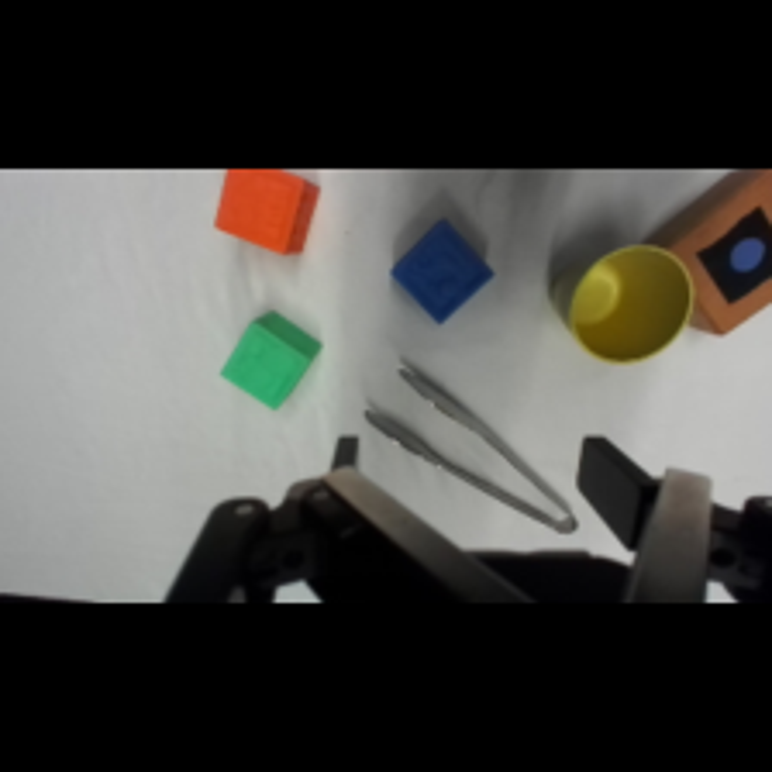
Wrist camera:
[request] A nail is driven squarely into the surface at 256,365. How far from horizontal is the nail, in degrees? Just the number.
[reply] 89
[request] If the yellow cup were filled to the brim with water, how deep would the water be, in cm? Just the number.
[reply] 7.8
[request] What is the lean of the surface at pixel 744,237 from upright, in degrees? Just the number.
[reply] 89
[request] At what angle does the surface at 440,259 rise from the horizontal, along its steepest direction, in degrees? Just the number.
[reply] 4
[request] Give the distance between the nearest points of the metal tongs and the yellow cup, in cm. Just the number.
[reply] 10.5
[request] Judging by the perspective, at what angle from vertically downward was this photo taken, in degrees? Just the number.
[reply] 18
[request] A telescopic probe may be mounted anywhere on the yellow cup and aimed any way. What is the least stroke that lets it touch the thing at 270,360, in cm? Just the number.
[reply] 18.9
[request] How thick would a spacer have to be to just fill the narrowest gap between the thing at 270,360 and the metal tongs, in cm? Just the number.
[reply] 6.7
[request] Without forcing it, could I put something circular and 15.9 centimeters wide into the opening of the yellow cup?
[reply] No.
